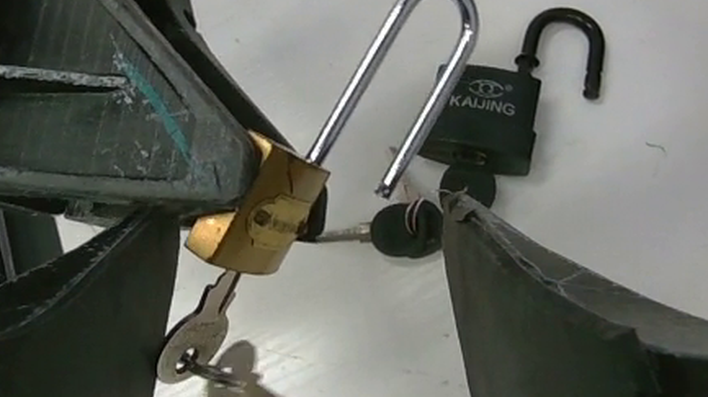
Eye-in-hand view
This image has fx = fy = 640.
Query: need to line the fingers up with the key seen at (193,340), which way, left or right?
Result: left
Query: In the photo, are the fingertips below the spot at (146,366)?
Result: no
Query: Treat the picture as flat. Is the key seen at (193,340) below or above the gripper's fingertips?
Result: below
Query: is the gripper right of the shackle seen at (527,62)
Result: no
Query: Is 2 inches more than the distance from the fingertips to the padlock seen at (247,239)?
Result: yes
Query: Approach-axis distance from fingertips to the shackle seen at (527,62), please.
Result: 16 centimeters
